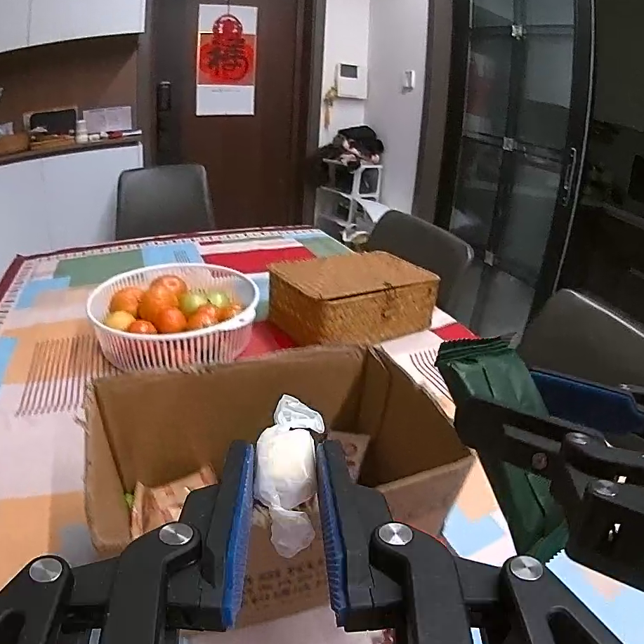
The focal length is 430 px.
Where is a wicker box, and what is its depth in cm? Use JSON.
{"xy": [357, 298], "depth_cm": 60.6}
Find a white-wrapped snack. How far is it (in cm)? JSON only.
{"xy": [287, 450], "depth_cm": 12.1}
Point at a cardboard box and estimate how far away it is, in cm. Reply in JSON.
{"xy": [162, 425], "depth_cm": 33.2}
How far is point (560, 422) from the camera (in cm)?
11.0
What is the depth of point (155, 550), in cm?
7.1
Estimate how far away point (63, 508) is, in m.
0.36
